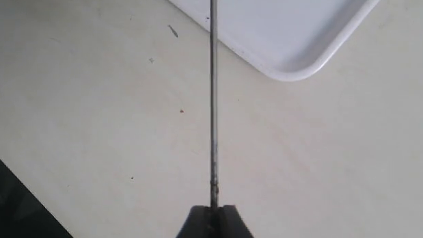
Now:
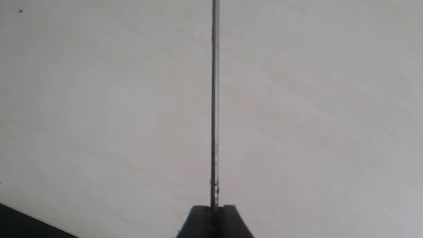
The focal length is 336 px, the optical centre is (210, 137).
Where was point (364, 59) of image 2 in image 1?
out of view
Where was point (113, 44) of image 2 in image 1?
[264, 168]
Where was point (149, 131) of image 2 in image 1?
out of view
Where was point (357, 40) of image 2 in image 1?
out of view
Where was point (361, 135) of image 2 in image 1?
out of view
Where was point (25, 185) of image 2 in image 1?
out of view
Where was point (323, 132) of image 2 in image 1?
out of view
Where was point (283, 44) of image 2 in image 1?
out of view
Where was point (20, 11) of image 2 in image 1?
[181, 111]
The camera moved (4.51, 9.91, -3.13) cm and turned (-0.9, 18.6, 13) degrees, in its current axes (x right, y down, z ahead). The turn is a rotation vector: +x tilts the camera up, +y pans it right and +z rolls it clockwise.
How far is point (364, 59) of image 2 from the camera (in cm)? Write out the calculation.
In image 1: out of view, so can't triangulate
Depth ≈ 28.4 cm
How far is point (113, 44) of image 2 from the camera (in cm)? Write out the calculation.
In image 1: (264, 168)
Lens distortion: small
Without the rotation = (264, 168) rotated by (0.9, -18.6, -13) degrees = (160, 162)
Parallax in y = 162 − 44 = 118 px
Pixels from centre = 162 − 137 = 25 px
Depth = (focal length × move down − pixels from centre × move ahead) ÷ parallax = (336 × 9.91 − 25 × (-3.13)) ÷ 118 = (3329.76 − (-78.25)) ÷ 118 = 3408.01 ÷ 118 = 28.9 cm
